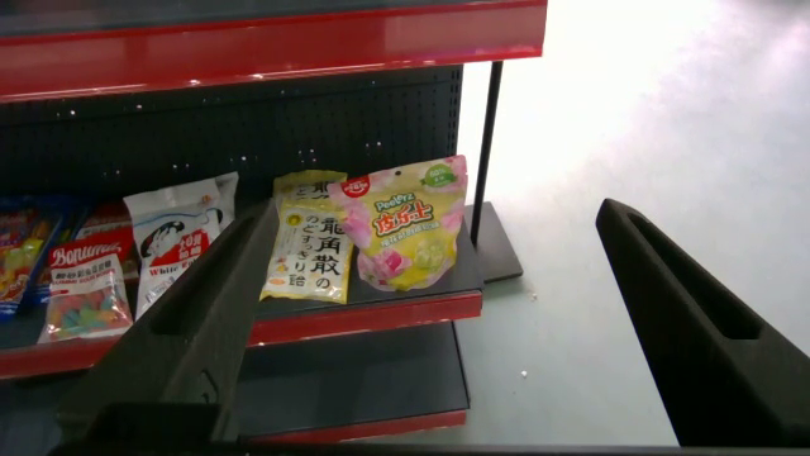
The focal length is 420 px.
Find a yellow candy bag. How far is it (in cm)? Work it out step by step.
Pixel: (400, 203)
Edges: (352, 240), (462, 215)
Span in the image = √((462 - 352)² + (240 - 215)²) = 113 px
Actual span ≈ 15.2 cm
Distance = focal length · actual span / span in the image = 420 · 15.2 / 113 = 56.5 cm
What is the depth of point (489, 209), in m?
1.379
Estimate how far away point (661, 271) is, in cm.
9.4
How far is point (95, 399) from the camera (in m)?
0.064
